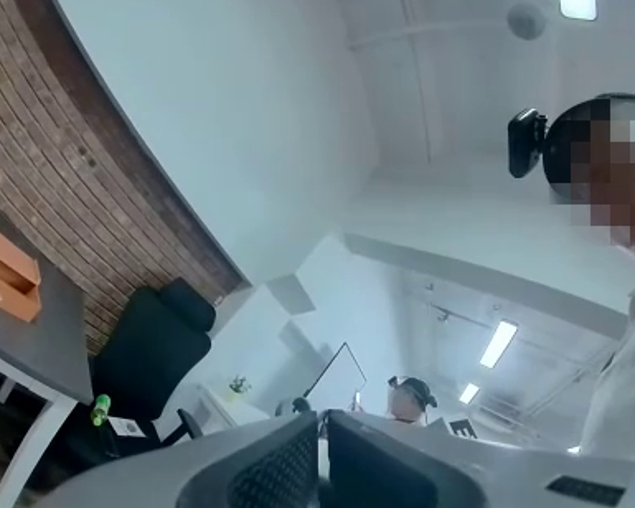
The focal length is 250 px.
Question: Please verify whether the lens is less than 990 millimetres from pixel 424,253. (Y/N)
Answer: N

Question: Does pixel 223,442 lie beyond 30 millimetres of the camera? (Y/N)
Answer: Y

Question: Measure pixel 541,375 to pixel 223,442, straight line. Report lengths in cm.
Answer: Approx. 493.9 centimetres

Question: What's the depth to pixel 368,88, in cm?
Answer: Approx. 187.8 centimetres

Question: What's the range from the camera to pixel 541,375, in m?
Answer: Approx. 2.887 metres

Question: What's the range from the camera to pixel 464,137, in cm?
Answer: Approx. 177.5 centimetres

